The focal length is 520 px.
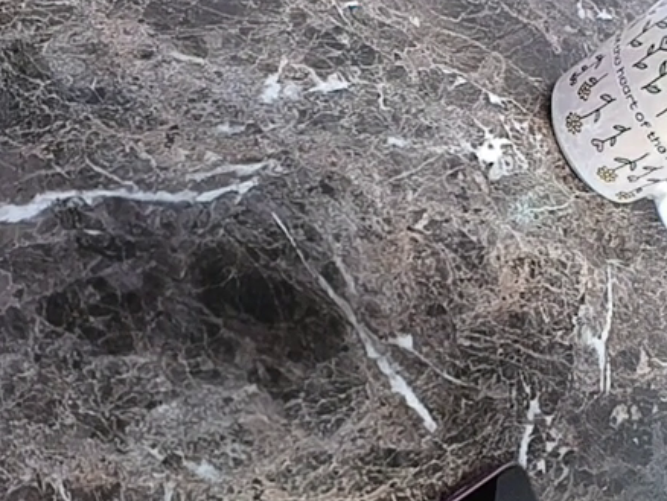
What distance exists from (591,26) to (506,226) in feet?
0.638

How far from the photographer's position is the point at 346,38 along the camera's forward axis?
0.828ft

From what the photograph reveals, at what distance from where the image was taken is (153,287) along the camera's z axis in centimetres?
19.6

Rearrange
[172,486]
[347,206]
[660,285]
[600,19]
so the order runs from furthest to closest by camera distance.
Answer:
[600,19] > [660,285] > [347,206] > [172,486]

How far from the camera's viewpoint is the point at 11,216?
183 mm

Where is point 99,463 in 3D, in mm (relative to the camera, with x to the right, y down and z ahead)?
(-88, 80, 173)

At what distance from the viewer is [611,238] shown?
279mm

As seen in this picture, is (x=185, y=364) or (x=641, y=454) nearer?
(x=185, y=364)

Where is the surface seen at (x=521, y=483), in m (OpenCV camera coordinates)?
(0.092, 0.108, 0.222)

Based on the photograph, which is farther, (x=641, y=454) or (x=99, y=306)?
(x=641, y=454)

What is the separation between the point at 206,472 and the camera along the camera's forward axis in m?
0.185

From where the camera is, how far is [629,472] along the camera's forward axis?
0.250 metres

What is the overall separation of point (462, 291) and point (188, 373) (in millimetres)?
128

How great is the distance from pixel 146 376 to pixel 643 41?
0.265 meters

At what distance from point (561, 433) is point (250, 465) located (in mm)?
157

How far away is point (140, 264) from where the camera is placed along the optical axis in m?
0.196

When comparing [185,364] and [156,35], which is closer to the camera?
[185,364]

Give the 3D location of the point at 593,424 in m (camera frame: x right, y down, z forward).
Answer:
(0.141, 0.089, 0.247)

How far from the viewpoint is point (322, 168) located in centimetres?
23.0

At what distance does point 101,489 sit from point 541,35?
347mm

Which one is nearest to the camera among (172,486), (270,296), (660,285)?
(172,486)

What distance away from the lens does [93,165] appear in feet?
0.654

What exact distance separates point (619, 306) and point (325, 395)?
182mm
